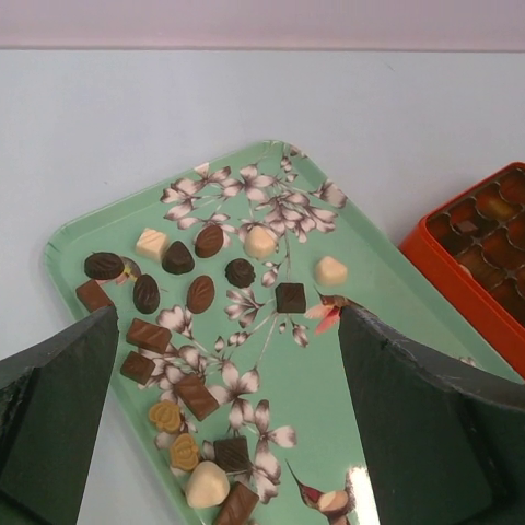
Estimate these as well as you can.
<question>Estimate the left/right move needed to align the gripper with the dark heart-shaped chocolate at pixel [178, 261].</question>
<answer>left by 4.8 centimeters</answer>
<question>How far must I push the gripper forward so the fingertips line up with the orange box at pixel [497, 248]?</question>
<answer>approx. 20.2 centimeters</answer>
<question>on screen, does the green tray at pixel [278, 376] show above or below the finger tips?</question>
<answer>below</answer>
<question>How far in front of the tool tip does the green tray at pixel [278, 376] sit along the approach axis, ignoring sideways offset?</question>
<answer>approx. 8.0 centimeters</answer>
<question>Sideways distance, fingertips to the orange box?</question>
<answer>right by 26.9 centimeters</answer>
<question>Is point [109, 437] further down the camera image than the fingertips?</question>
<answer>yes</answer>
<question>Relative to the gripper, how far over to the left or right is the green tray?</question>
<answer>right by 4.2 centimeters</answer>
